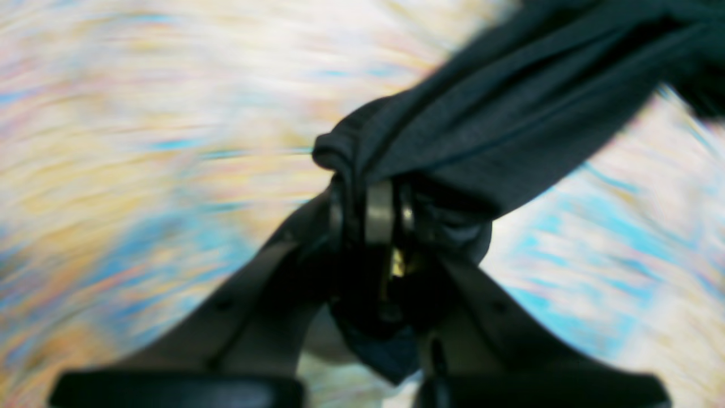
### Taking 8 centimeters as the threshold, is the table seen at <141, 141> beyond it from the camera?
yep

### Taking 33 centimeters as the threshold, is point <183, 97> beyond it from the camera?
nope

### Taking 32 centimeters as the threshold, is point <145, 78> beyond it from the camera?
nope

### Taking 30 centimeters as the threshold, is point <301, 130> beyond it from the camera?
nope

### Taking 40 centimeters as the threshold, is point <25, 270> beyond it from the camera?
nope

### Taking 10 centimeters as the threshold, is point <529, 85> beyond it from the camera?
yep

